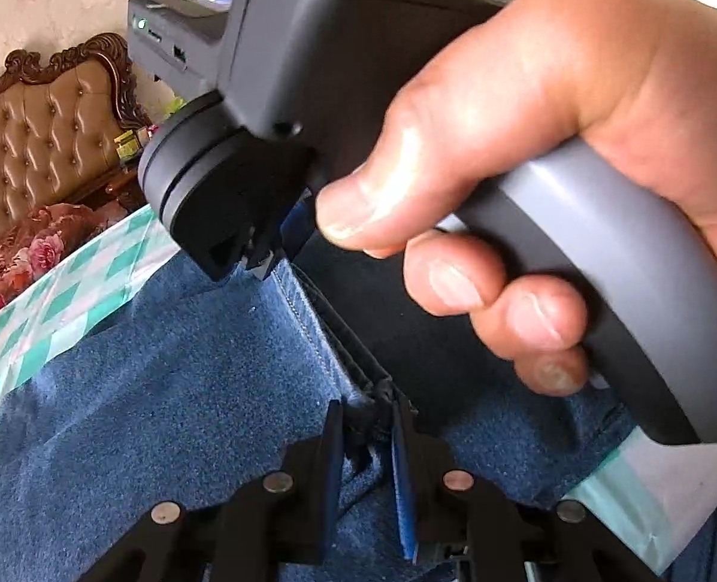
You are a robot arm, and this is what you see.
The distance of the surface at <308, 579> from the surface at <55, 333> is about 338 millimeters.
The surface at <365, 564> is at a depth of 89 millimeters.
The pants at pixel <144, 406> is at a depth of 149 millimeters.
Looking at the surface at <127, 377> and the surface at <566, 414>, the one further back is the surface at <127, 377>.
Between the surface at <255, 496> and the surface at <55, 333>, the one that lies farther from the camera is the surface at <55, 333>.
